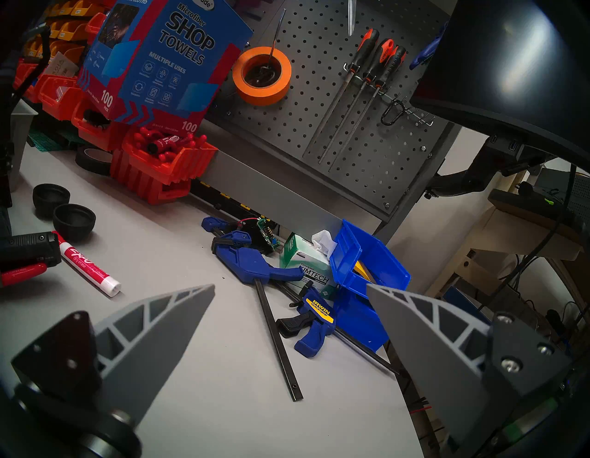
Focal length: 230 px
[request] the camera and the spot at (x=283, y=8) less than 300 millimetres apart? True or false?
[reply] false
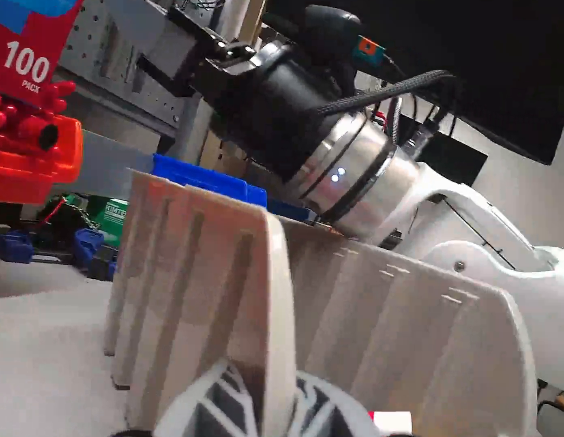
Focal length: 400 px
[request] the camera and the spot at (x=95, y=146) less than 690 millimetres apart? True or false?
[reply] true
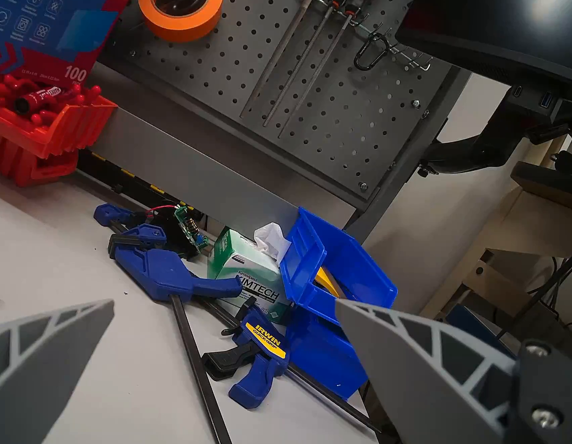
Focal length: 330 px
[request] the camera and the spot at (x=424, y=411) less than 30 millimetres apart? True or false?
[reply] false
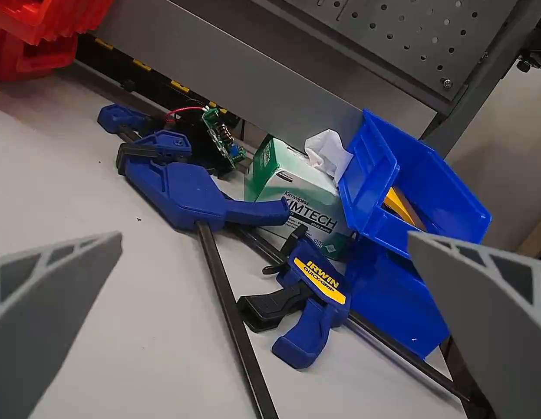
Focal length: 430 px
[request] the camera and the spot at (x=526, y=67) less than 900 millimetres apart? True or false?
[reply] true
